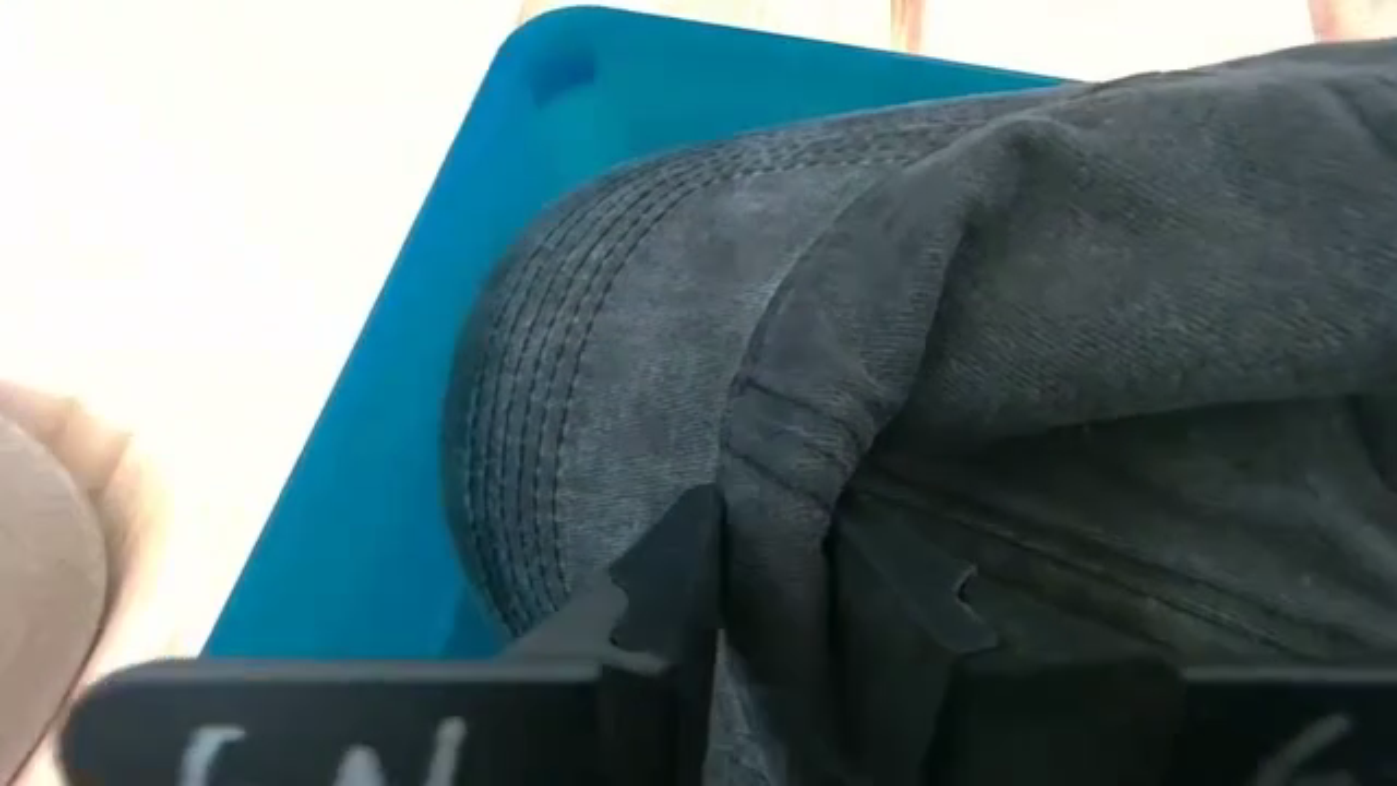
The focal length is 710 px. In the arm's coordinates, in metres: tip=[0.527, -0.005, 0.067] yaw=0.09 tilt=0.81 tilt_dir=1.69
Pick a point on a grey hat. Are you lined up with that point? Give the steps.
Grey hat: pixel (782, 448)
Going straight down, the gripper lands at: (769, 523)
Offset right in the image ≈ 0.001 m
Offset up in the image ≈ 0.004 m
Image right, in the arm's axes = (cos(yaw), sin(yaw)) = (cos(0.09), sin(0.09)) = (0.996, 0.090)
Image up, in the arm's axes = (-sin(yaw), cos(yaw)) = (-0.090, 0.996)
Move = offset right · image right + offset up · image up = 0.001 · (0.996, 0.090) + 0.004 · (-0.090, 0.996) = (0.001, 0.004) m
New position = tip + move = (0.527, -0.005) + (0.001, 0.004) = (0.528, -0.001) m
Length of the move = √(0.001² + 0.004²) = 0.004 m
Lined up (within 0.02 m)? 0.004 < 0.02, so yes
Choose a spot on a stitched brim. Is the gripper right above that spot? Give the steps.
Stitched brim: pixel (579, 370)
Going straight down, the gripper lands at: (769, 523)
Offset right in the image ≈ -0.030 m
Offset up in the image ≈ 0.025 m
Image right, in the arm's axes = (cos(yaw), sin(yaw)) = (cos(0.09), sin(0.09)) = (0.996, 0.090)
Image up, in the arm's axes = (-sin(yaw), cos(yaw)) = (-0.090, 0.996)
Move = offset right · image right + offset up · image up = -0.030 · (0.996, 0.090) + 0.025 · (-0.090, 0.996) = (-0.032, 0.022) m
New position = tip + move = (0.527, -0.005) + (-0.032, 0.022) = (0.495, 0.017) m
Length of the move = √((-0.032)² + 0.022²) = 0.039 m
Lined up (within 0.02 m)? 0.039 ≥ 0.02, so no
